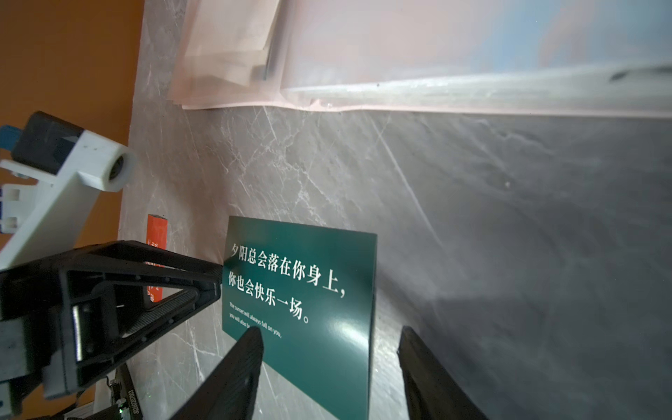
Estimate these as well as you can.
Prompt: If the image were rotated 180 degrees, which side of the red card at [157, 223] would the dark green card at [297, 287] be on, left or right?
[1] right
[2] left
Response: [2]

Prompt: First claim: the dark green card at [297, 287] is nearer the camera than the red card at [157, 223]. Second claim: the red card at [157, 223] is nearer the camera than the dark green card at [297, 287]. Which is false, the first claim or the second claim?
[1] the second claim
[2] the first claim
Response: [1]

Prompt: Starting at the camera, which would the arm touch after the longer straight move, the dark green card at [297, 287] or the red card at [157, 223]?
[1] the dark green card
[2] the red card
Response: [2]

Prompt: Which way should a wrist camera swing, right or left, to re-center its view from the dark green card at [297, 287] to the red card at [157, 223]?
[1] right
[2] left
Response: [2]

